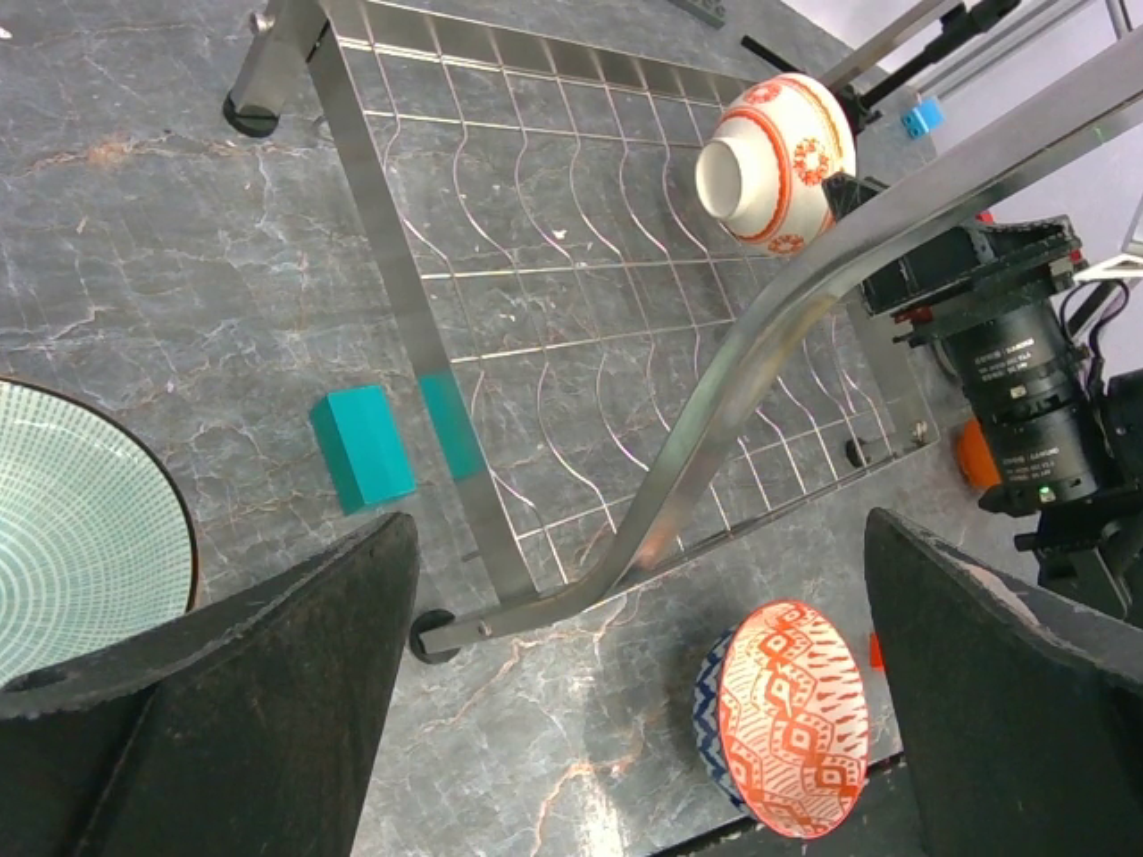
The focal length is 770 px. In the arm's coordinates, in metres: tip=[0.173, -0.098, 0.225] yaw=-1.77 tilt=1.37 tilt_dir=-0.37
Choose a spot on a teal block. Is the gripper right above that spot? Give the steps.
Teal block: pixel (359, 441)
Where the gripper would land: (293, 657)
Error right in the picture: about 0.006 m
Error up in the picture: about 0.087 m
Picture right, in the arm's axes = (cos(yaw), sin(yaw)) = (cos(-1.77), sin(-1.77)) = (-0.198, -0.980)
Picture up, in the arm's axes = (-sin(yaw), cos(yaw)) = (0.980, -0.198)
Move = error right * picture right + error up * picture up = 0.006 * (-0.198, -0.980) + 0.087 * (0.980, -0.198) = (0.084, -0.023) m
Target = tip + move = (0.173, -0.098) + (0.084, -0.023) = (0.257, -0.121) m
Distance to move = sqrt(0.084^2 + (-0.023)^2) = 0.087 m
Lined up (within 0.02 m)? 0.087 >= 0.02, so no
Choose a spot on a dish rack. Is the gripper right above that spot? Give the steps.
Dish rack: pixel (570, 284)
Where the gripper would land: (293, 657)
Error right in the picture: about 0.121 m
Error up in the picture: about 0.228 m
Picture right, in the arm's axes = (cos(yaw), sin(yaw)) = (cos(-1.77), sin(-1.77)) = (-0.198, -0.980)
Picture up, in the arm's axes = (-sin(yaw), cos(yaw)) = (0.980, -0.198)
Move = error right * picture right + error up * picture up = 0.121 * (-0.198, -0.980) + 0.228 * (0.980, -0.198) = (0.199, -0.164) m
Target = tip + move = (0.173, -0.098) + (0.199, -0.164) = (0.372, -0.262) m
Distance to move = sqrt(0.199^2 + (-0.164)^2) = 0.258 m
Lined up (within 0.02 m)? 0.258 >= 0.02, so no
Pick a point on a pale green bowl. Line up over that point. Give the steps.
Pale green bowl: pixel (38, 566)
Where the gripper would land: (293, 657)
Error right in the picture: about -0.089 m
Error up in the picture: about 0.016 m
Picture right, in the arm's axes = (cos(yaw), sin(yaw)) = (cos(-1.77), sin(-1.77)) = (-0.198, -0.980)
Picture up, in the arm's axes = (-sin(yaw), cos(yaw)) = (0.980, -0.198)
Move = error right * picture right + error up * picture up = -0.089 * (-0.198, -0.980) + 0.016 * (0.980, -0.198) = (0.033, 0.084) m
Target = tip + move = (0.173, -0.098) + (0.033, 0.084) = (0.206, -0.014) m
Distance to move = sqrt(0.033^2 + 0.084^2) = 0.090 m
Already lined up (within 0.02 m)? 0.090 >= 0.02, so no
